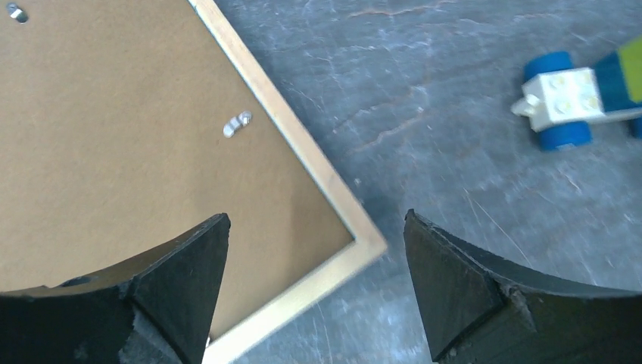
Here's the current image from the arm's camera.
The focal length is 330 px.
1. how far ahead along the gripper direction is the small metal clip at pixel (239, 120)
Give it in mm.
~96mm
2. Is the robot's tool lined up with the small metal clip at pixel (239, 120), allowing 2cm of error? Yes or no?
no
